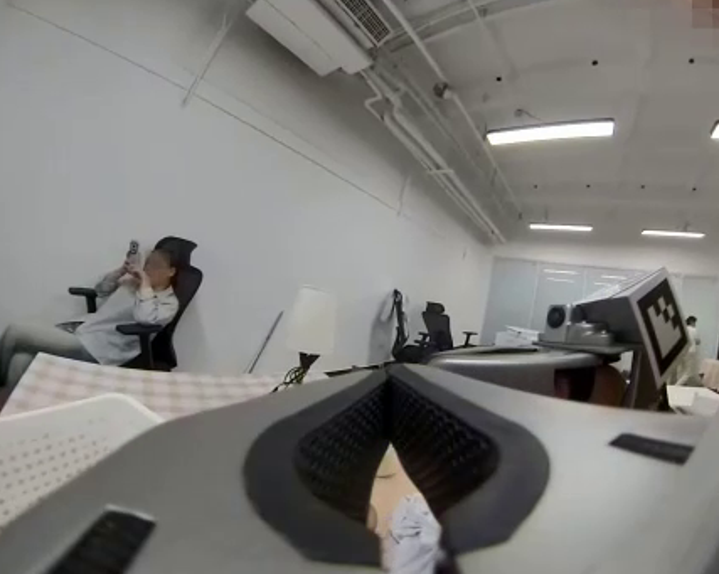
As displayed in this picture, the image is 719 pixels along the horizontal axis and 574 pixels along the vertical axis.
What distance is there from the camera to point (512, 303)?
4.624 m

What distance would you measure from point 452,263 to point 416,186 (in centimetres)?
167.7

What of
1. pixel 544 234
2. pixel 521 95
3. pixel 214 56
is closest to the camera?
pixel 214 56

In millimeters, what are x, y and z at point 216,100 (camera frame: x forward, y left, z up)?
(1325, 1011, 1221)

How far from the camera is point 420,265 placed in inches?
136.38

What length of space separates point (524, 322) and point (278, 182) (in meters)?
4.857

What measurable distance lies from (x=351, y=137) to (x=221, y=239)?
1.560m

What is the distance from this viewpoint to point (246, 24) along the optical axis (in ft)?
3.997

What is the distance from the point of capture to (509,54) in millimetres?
1469

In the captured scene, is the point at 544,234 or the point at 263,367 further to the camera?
the point at 544,234

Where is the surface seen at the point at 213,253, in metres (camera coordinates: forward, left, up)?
(1.617, 1.005, 0.204)

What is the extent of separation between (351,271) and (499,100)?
2504 mm

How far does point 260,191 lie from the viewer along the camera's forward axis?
1748mm

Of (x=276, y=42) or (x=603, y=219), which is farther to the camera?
(x=603, y=219)

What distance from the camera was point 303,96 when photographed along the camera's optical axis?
1.762 meters

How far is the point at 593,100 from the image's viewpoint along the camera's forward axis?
1522mm

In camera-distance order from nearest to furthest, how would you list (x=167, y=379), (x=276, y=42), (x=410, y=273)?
(x=167, y=379), (x=276, y=42), (x=410, y=273)

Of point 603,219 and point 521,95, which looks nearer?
point 521,95

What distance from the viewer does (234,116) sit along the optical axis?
1.456 m

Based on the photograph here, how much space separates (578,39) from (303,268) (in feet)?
10.240

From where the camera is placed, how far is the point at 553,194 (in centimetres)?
357.9

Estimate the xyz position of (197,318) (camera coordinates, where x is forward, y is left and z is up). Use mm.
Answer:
(1628, 1108, -248)

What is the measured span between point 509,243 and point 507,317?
159.4 centimetres
